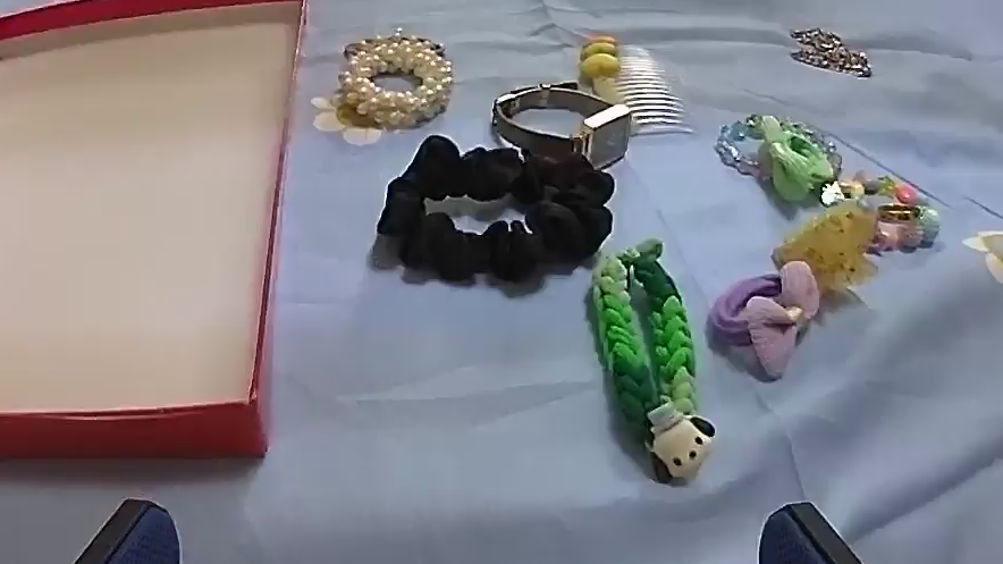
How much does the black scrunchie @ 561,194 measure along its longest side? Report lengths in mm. 85mm.
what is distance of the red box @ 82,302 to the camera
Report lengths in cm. 23.9cm or so.
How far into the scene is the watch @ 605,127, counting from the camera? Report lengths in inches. Somewhere near 11.7in.
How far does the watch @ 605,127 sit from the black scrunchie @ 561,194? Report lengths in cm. Approximately 5.1cm.
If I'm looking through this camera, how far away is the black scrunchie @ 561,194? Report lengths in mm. 271mm.
